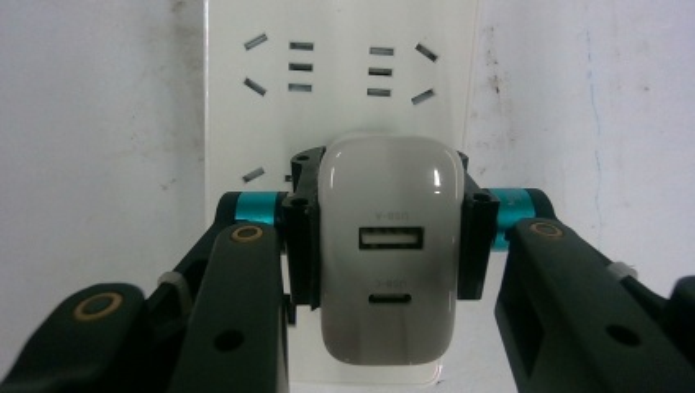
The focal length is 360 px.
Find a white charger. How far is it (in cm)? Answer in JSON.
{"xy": [392, 177], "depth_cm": 7.1}
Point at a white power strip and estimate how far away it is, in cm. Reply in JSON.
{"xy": [328, 69], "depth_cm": 11.3}
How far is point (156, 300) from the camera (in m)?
0.066
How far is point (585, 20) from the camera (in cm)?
13.9
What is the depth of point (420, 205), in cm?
7.2
